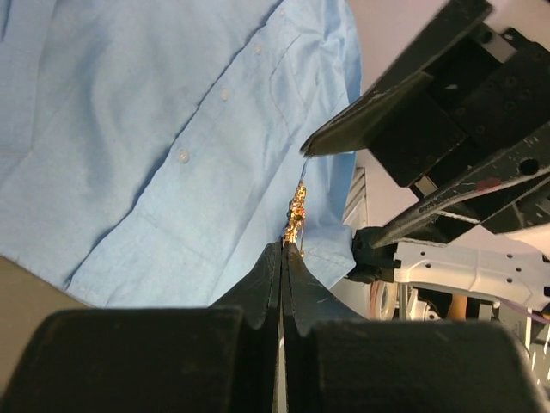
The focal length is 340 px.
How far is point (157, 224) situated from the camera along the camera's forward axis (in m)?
0.300

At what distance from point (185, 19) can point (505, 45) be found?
10.00 inches

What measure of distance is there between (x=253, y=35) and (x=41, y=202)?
29.1cm

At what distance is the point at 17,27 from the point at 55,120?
0.055m

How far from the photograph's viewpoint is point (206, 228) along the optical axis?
0.356 metres

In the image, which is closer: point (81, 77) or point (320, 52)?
point (81, 77)

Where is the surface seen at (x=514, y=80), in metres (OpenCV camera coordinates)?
(0.123, -0.066, 0.174)

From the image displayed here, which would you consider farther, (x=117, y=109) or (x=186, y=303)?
(x=186, y=303)

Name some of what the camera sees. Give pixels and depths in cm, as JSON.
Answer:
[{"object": "brooch", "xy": [296, 209], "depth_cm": 14.9}]

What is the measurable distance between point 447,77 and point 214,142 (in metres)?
0.230

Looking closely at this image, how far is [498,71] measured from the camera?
177 mm

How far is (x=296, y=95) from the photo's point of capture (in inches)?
19.34

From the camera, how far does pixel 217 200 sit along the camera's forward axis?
0.369 m

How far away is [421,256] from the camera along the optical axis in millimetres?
495

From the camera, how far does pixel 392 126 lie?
0.704 feet

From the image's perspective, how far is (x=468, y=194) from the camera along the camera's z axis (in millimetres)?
155

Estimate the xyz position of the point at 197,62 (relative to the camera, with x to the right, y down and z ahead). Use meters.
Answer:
(-0.079, -0.140, 0.323)

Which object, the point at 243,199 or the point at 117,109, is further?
the point at 243,199
